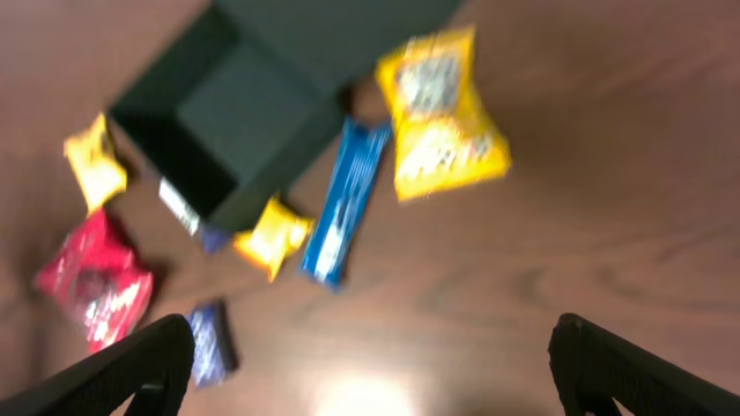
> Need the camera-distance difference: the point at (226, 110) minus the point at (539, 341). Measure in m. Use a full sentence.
Depth-wise, the point at (226, 110) exceeds the point at (539, 341) by 0.114 metres.
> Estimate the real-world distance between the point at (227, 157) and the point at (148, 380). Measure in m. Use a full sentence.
Measured point to point, the point at (227, 157) and the point at (148, 380) are 0.407 metres apart.
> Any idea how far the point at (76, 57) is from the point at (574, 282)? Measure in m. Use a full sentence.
The Euclidean distance from the point at (76, 57) to the point at (574, 282) measures 0.706 metres.
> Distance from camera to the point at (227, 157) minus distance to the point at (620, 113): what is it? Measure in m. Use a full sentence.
How much farther the point at (227, 157) is than the point at (620, 113) from the camera: 0.077 metres.
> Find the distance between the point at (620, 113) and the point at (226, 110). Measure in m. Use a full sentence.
The straight-line distance between the point at (620, 113) and the point at (226, 110) is 0.443 metres.
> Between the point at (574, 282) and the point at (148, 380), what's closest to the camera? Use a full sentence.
Measured from the camera, the closer of the point at (574, 282) and the point at (148, 380) is the point at (148, 380).
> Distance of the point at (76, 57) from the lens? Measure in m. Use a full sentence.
The point at (76, 57) lies at roughly 0.538 metres from the camera.
